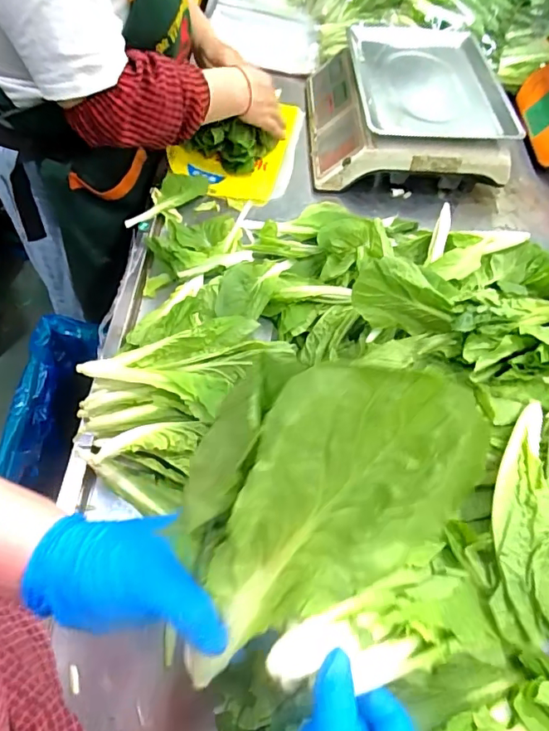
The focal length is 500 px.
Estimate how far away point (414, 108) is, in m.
0.821
